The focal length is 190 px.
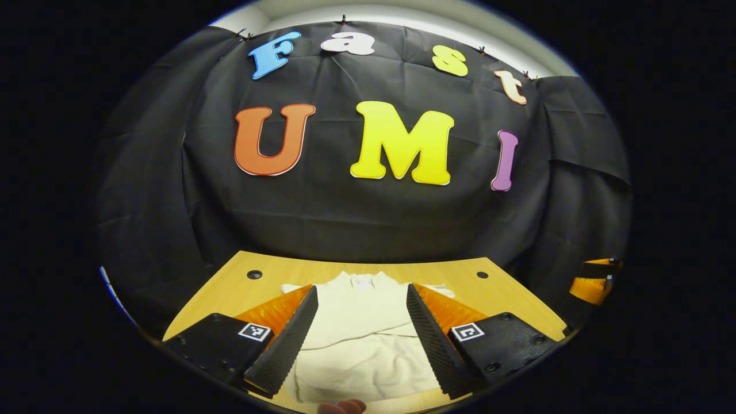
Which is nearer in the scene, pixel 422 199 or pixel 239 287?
pixel 239 287

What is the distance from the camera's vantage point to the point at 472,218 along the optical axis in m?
0.632

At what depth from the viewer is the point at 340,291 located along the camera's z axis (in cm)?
43.5

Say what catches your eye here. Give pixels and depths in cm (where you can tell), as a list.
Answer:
- person (342,407)
- garment (361,338): 27.8 cm

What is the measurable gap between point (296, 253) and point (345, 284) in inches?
9.39

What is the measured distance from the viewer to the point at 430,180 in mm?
574

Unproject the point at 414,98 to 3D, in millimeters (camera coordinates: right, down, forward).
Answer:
(162, -437, 502)

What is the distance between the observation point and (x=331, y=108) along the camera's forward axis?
50.0 cm

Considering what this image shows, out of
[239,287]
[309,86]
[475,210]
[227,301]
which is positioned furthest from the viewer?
[475,210]

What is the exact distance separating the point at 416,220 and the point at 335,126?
0.443 meters

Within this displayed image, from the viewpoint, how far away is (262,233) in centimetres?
57.5

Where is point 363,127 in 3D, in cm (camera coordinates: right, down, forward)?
(-1.2, -29.4, 52.2)

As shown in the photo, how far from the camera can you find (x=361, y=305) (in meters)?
0.388

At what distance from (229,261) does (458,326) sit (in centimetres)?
67.4

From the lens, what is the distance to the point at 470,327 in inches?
2.46

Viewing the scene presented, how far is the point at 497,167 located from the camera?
561mm

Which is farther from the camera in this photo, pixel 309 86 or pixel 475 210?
pixel 475 210

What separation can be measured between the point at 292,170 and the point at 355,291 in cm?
45.0
